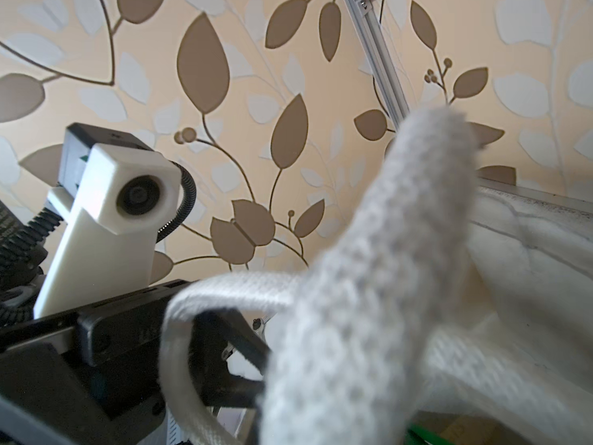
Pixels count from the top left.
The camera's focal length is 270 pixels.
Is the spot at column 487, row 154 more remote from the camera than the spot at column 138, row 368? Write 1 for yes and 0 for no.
1

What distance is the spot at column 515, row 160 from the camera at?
Approx. 50.6 cm.

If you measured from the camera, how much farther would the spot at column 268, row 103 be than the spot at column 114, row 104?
Approx. 9.1 cm.

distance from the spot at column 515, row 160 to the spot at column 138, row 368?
Approx. 63.9 cm.

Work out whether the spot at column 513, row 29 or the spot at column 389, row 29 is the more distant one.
The spot at column 389, row 29.

